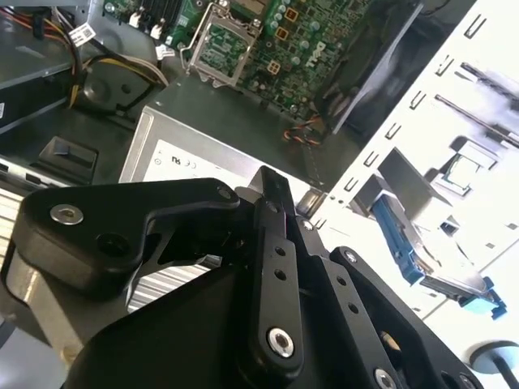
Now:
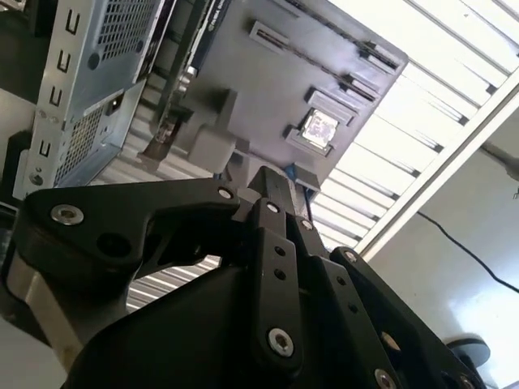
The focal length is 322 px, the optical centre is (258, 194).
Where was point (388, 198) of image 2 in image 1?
[506, 228]
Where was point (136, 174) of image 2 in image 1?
hidden
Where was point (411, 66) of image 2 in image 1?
out of view
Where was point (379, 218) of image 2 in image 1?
[494, 246]
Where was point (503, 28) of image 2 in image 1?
out of view
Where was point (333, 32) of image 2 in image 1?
[490, 89]
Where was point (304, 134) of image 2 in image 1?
[449, 178]
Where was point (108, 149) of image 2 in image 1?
hidden
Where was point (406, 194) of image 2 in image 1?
out of view
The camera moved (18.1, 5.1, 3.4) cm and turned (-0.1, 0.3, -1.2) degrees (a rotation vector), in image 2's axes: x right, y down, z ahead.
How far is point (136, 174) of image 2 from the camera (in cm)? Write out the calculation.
In image 1: hidden, so can't triangulate
Estimated depth ≈ 40.5 cm
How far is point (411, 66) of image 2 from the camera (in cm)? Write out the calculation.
In image 1: out of view, so can't triangulate
Estimated depth ≈ 33.6 cm
